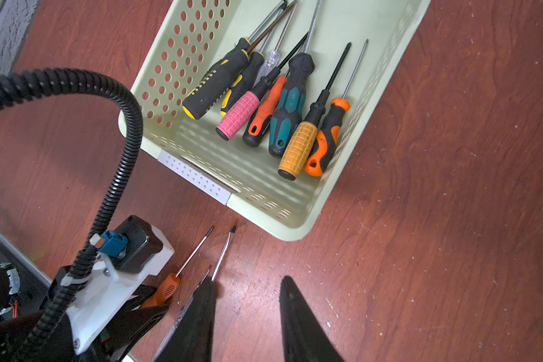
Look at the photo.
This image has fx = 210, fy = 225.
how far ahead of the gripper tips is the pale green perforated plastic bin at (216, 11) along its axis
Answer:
26.1cm.
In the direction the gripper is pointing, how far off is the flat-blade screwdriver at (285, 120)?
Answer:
15.9cm.
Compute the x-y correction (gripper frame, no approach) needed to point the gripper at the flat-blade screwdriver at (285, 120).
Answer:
Right: 3.4cm and up: 3.2cm.
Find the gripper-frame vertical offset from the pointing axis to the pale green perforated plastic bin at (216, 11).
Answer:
Up: 13.4cm.
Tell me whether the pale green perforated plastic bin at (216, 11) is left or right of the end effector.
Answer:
Left.
